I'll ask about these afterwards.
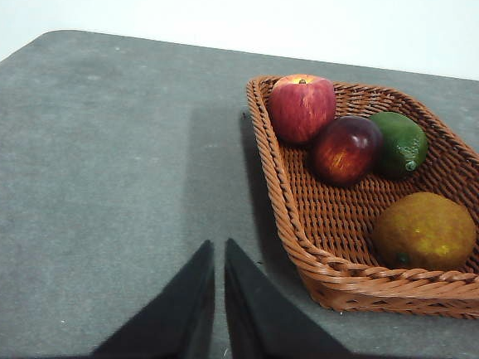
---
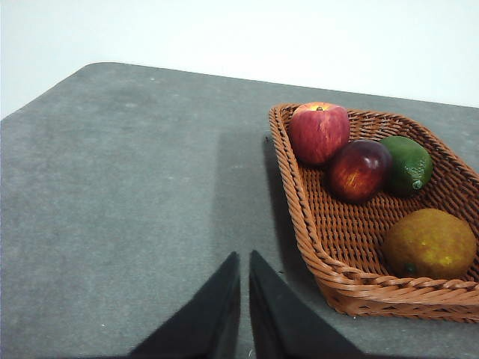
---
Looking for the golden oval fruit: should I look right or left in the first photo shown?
Right.

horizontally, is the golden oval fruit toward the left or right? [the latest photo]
Right.

